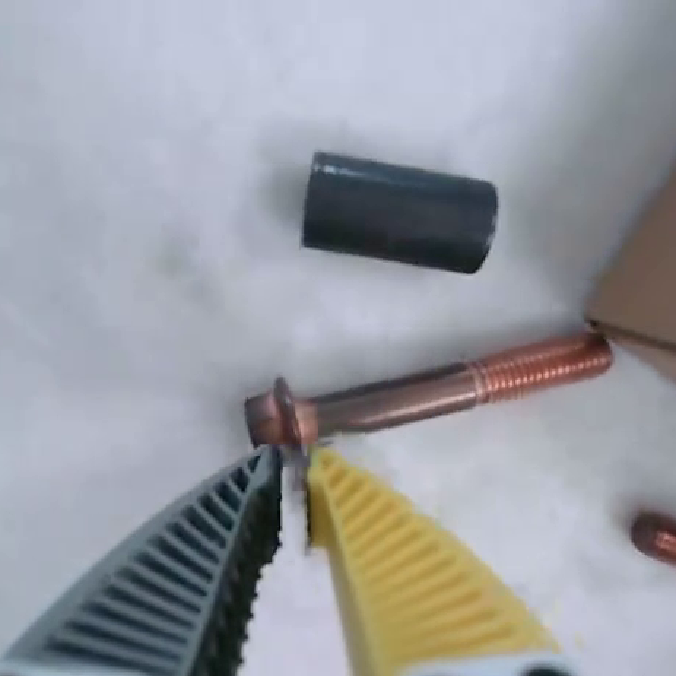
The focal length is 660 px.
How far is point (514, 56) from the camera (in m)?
0.130
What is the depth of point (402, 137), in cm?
13.2
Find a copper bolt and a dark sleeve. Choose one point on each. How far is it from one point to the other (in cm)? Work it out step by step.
Copper bolt: pixel (429, 397), depth ≈ 13.4 cm
Dark sleeve: pixel (399, 212), depth ≈ 11.7 cm
Difference in the image plane ≈ 3.5 cm
Depth difference = 13.4 - 11.7 = 1.7 cm
Straight-line distance = sqrt(difference in the image plane^2 + depth difference^2) = sqrt(3.5^2 + 1.7^2) = 3.9 cm
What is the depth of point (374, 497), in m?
0.114
